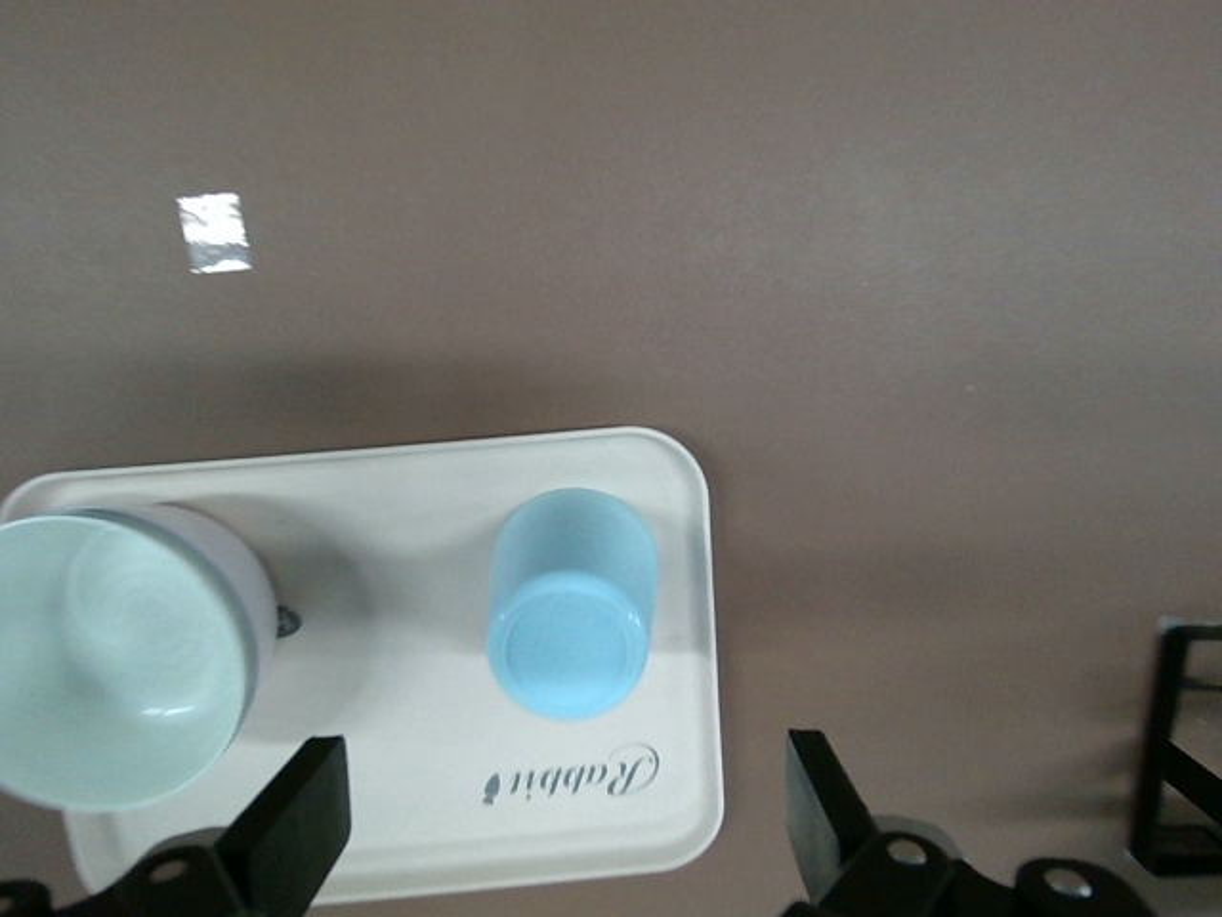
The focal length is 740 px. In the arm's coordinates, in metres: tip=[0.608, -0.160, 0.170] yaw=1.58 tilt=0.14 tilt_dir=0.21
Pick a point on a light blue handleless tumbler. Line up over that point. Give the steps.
Light blue handleless tumbler: pixel (571, 606)
Where the gripper would land: (578, 592)
Error right in the picture ≈ -0.002 m
Error up in the picture ≈ -0.005 m
Picture right, in the arm's axes = (cos(yaw), sin(yaw)) = (cos(1.58), sin(1.58)) = (-0.009, 1.000)
Picture up, in the arm's axes = (-sin(yaw), cos(yaw)) = (-1.000, -0.009)
Move = error right · picture right + error up · picture up = -0.002 · (-0.009, 1.000) + (-0.005) · (-1.000, -0.009) = (0.005, -0.002) m
Target = tip + move = (0.608, -0.160) + (0.005, -0.002) = (0.613, -0.162) m
Length of the move = √(0.005² + (-0.002)²) = 0.005 m
Lined up to begin with (within 0.02 m)? 0.005 < 0.02, so yes
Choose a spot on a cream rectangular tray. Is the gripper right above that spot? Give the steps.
Cream rectangular tray: pixel (440, 480)
Where the gripper would land: (578, 592)
Error right in the picture ≈ -0.063 m
Error up in the picture ≈ 0.020 m
Picture right, in the arm's axes = (cos(yaw), sin(yaw)) = (cos(1.58), sin(1.58)) = (-0.009, 1.000)
Picture up, in the arm's axes = (-sin(yaw), cos(yaw)) = (-1.000, -0.009)
Move = error right · picture right + error up · picture up = -0.063 · (-0.009, 1.000) + 0.020 · (-1.000, -0.009) = (-0.019, -0.063) m
Target = tip + move = (0.608, -0.160) + (-0.019, -0.063) = (0.589, -0.223) m
Length of the move = √((-0.019)² + (-0.063)²) = 0.066 m
Lined up (within 0.02 m)? 0.066 ≥ 0.02, so no
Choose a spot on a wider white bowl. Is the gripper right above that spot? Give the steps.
Wider white bowl: pixel (107, 658)
Where the gripper would land: (578, 592)
Error right in the picture ≈ -0.209 m
Error up in the picture ≈ -0.053 m
Picture right, in the arm's axes = (cos(yaw), sin(yaw)) = (cos(1.58), sin(1.58)) = (-0.009, 1.000)
Picture up, in the arm's axes = (-sin(yaw), cos(yaw)) = (-1.000, -0.009)
Move = error right · picture right + error up · picture up = -0.209 · (-0.009, 1.000) + (-0.053) · (-1.000, -0.009) = (0.055, -0.209) m
Target = tip + move = (0.608, -0.160) + (0.055, -0.209) = (0.663, -0.369) m
Length of the move = √(0.055² + (-0.209)²) = 0.216 m
Lined up (within 0.02 m)? 0.216 ≥ 0.02, so no
